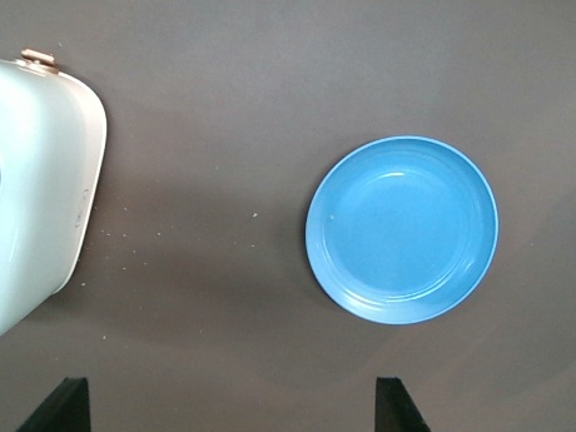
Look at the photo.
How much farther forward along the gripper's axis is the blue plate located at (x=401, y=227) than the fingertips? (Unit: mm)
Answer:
356mm
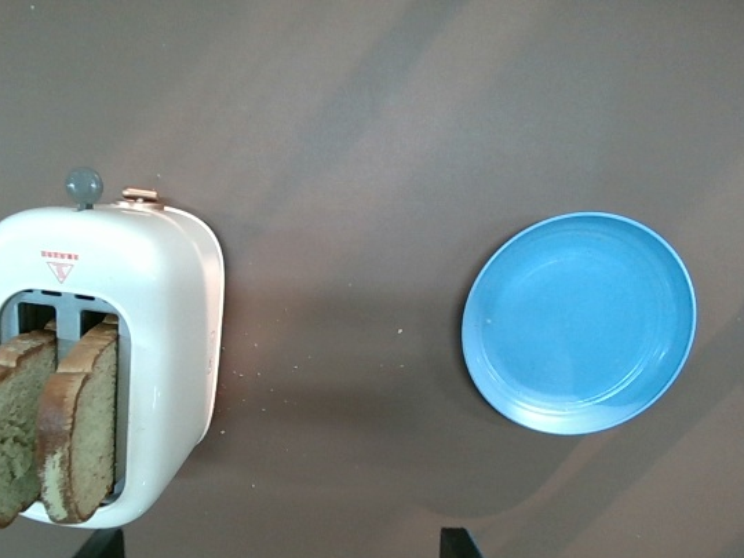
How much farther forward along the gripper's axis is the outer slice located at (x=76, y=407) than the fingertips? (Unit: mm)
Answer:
126mm
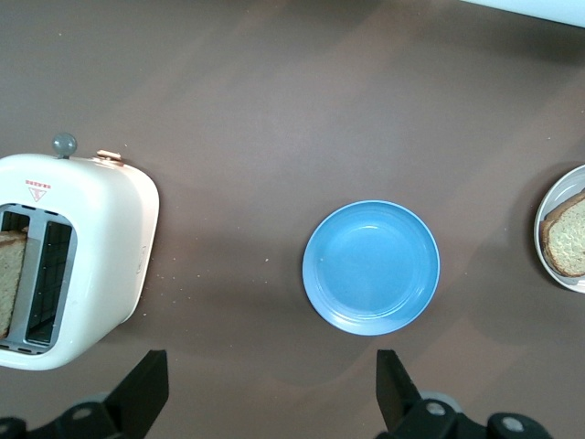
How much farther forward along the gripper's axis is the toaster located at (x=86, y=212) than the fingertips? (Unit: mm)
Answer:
191mm
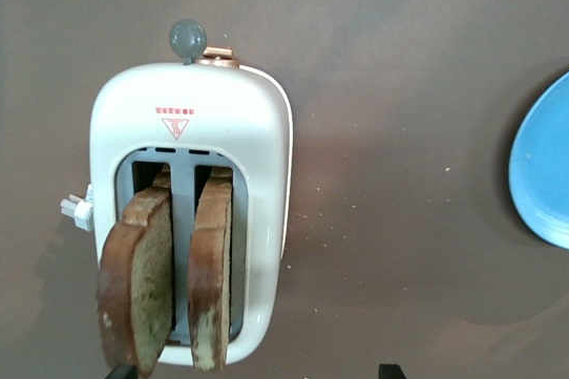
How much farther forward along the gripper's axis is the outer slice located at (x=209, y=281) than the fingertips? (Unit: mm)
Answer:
49mm
